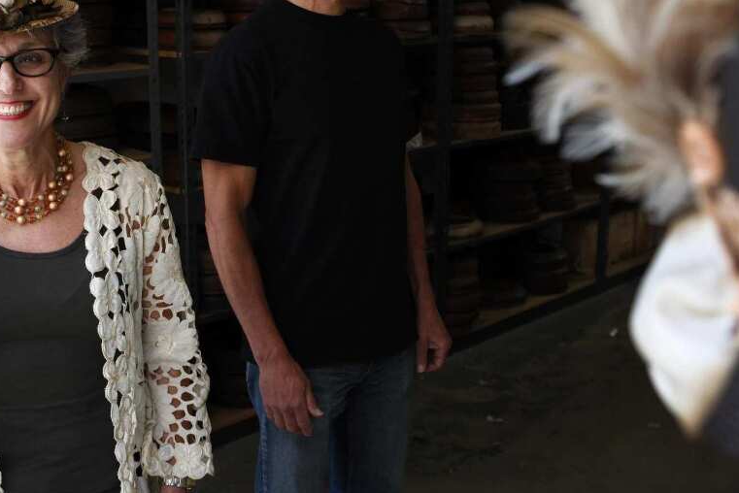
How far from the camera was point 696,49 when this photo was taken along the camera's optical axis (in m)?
0.50

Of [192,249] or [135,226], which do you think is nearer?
[135,226]

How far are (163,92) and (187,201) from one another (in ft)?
1.74

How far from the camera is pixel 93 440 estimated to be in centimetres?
174

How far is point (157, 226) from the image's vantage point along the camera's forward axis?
180 cm

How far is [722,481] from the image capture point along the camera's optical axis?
12.4ft

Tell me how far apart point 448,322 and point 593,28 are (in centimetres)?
448

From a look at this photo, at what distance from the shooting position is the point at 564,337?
534cm

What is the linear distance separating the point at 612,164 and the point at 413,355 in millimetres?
1948

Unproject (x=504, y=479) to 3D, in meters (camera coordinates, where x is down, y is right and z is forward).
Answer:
(0.88, 0.51, 3.75)

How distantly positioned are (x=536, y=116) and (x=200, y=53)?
10.4 feet

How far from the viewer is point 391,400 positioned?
242cm

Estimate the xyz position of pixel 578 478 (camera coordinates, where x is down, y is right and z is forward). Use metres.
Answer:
(0.88, 0.79, 3.76)

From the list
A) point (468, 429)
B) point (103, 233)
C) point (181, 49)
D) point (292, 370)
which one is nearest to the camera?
point (103, 233)

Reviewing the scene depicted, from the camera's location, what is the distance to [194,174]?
12.1 feet

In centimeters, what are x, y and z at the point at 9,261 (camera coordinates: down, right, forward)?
(3, -62, 166)

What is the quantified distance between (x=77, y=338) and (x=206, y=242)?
217 centimetres

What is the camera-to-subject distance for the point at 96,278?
169cm

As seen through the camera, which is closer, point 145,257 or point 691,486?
point 145,257

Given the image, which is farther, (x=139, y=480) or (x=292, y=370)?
(x=292, y=370)

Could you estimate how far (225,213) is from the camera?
220 centimetres

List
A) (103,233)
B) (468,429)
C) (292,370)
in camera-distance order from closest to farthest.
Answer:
(103,233)
(292,370)
(468,429)

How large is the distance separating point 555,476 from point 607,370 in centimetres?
123
